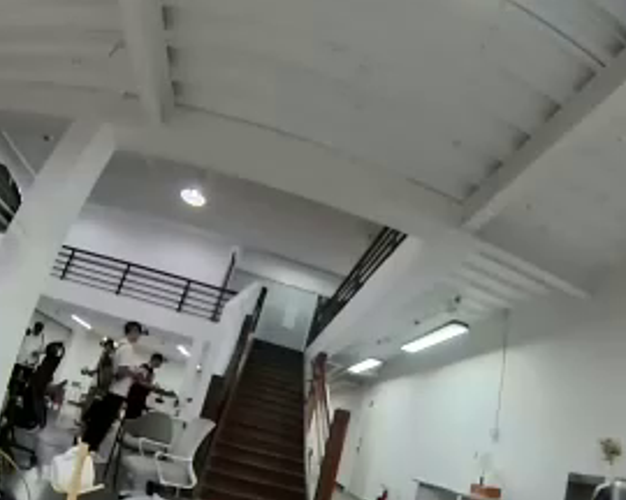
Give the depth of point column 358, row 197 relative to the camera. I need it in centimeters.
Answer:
215.6 centimeters
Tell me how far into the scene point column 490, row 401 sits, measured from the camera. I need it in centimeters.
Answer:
289.1 centimeters
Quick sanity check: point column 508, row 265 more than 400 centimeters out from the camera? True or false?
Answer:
false
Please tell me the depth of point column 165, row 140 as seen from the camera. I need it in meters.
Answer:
2.078 meters
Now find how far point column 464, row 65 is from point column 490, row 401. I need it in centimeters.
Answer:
280.4 centimeters
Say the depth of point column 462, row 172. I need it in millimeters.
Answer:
2076 millimeters
